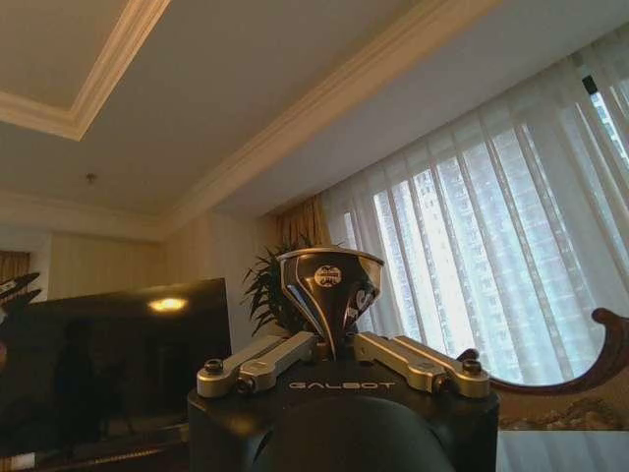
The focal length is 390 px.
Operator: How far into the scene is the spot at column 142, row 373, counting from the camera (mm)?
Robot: 2393
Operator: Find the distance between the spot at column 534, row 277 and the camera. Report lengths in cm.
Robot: 209.8
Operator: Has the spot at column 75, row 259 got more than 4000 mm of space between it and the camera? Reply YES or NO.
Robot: NO
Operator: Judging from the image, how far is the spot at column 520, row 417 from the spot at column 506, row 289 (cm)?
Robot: 90.2
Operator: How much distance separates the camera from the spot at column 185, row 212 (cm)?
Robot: 315.8
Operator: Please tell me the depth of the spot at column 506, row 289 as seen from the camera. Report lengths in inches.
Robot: 86.1
